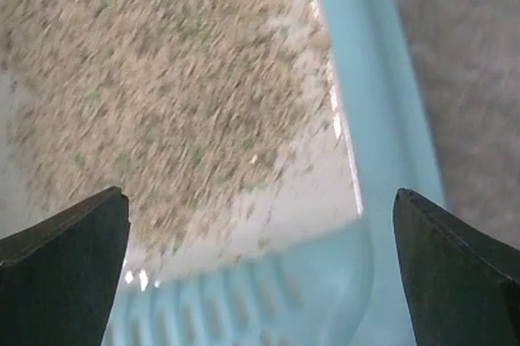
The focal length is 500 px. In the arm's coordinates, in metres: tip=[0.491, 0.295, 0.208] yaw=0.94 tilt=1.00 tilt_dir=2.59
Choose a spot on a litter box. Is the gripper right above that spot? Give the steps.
Litter box: at (265, 335)
Spot straight below the gripper: (303, 199)
Offset right in the picture ≈ -0.010 m
Offset up in the picture ≈ -0.061 m
Picture right, in the arm's axes = (cos(yaw), sin(yaw)) = (cos(0.94), sin(0.94)) = (0.590, 0.808)
Picture up, in the arm's axes = (-sin(yaw), cos(yaw)) = (-0.808, 0.590)
Move = offset right × picture right + offset up × picture up = -0.010 × (0.590, 0.808) + (-0.061) × (-0.808, 0.590) = (0.043, -0.044) m
Target = tip + move = (0.491, 0.295) + (0.043, -0.044) = (0.534, 0.251) m
Length of the move = √(0.043² + (-0.044)²) = 0.062 m
Lined up (within 0.02 m)? 0.062 ≥ 0.02, so no
